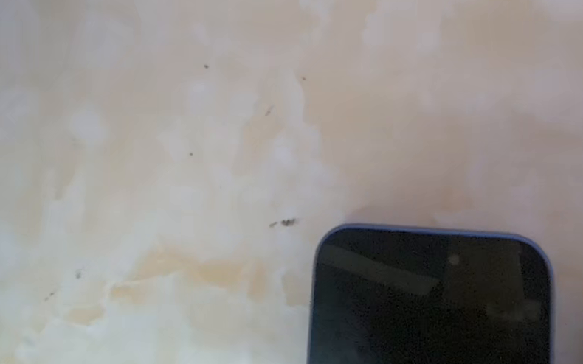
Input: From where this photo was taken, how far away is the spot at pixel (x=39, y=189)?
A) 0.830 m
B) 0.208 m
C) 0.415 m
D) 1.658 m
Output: B
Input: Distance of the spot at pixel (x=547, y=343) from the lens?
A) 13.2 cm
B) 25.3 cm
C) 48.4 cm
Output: A
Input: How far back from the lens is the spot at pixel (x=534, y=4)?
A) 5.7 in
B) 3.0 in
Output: A
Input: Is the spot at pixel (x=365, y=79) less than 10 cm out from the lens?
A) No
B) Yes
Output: A
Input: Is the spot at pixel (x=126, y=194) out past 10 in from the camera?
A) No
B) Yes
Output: A
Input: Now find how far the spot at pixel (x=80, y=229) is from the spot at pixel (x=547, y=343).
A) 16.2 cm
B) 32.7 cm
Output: A
